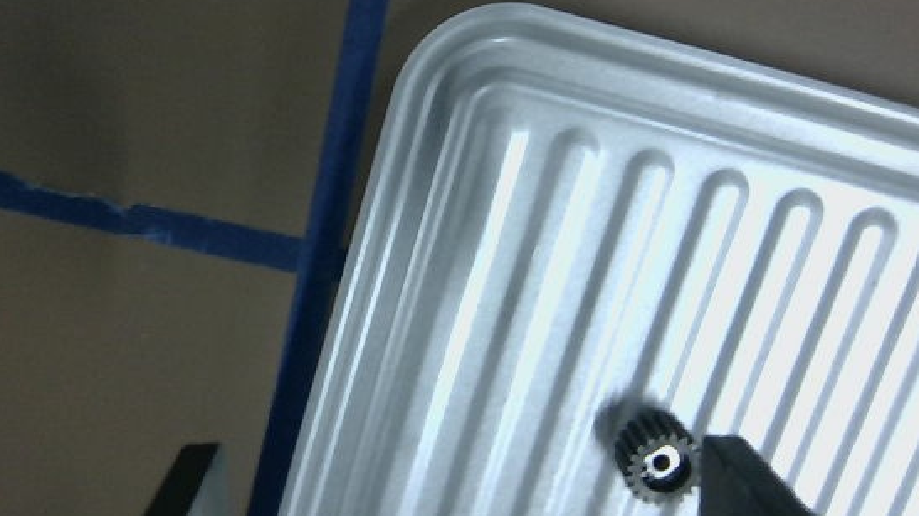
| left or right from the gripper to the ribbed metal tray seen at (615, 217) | Right |
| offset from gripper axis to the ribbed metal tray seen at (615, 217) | Right 4.4 cm; up 4.4 cm |
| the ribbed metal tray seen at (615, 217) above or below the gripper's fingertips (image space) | Above |
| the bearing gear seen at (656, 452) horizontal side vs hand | Right |
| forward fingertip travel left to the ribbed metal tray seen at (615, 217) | 4.7 cm |
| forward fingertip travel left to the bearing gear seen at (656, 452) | 4.3 cm |
